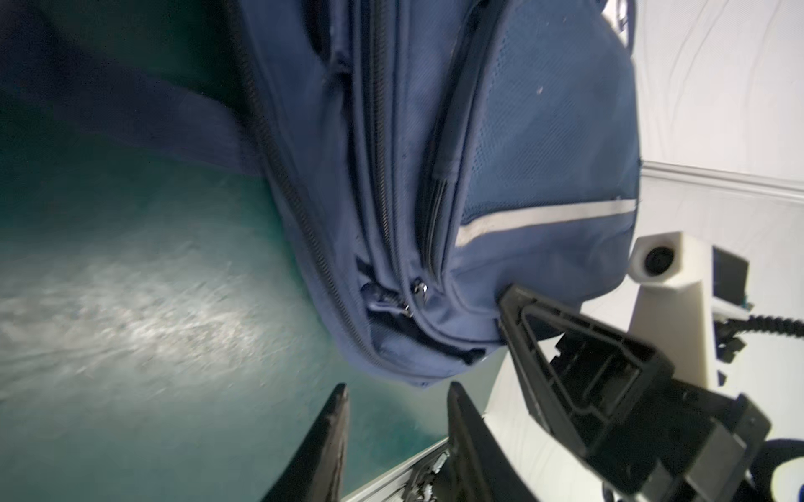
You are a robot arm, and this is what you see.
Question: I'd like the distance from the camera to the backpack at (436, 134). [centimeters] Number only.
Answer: 11.9

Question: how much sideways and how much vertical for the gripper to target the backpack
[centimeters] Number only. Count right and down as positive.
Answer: [1.6, -7.3]

